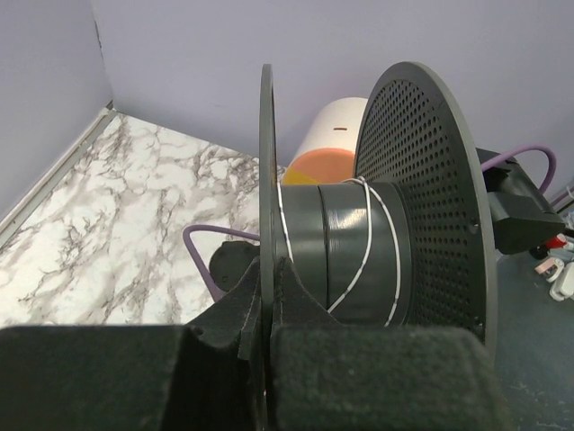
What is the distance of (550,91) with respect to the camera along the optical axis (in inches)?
24.40

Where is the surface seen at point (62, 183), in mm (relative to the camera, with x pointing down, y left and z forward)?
(-63, 437, 685)

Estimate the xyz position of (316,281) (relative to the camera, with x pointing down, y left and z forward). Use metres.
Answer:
(0.030, -0.013, 0.161)

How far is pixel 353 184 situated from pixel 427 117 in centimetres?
5.2

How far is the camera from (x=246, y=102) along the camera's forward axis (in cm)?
78.2

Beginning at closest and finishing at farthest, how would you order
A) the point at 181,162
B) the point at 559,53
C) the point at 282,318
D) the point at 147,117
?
the point at 282,318 → the point at 559,53 → the point at 181,162 → the point at 147,117

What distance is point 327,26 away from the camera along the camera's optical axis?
0.624 m

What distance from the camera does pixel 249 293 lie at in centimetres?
10.0

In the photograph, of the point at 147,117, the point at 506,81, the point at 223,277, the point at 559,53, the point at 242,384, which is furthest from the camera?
the point at 147,117

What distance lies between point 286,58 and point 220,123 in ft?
0.779

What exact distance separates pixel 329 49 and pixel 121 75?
47.8 centimetres

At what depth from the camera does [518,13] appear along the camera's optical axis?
544mm

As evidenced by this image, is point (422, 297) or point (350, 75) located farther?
point (350, 75)

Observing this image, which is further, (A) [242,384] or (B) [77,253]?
(B) [77,253]

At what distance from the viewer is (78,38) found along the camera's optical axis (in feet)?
2.220

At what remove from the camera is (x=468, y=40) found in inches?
23.16

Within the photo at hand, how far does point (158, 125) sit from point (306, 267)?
2.563ft

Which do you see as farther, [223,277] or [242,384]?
[223,277]

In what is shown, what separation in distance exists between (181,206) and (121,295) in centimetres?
20.9

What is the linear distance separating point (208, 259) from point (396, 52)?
510mm

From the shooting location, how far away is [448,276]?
5.36 inches

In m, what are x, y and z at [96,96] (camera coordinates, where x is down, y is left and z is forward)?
(-0.267, 0.428, 0.792)

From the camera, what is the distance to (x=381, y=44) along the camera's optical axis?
0.626m
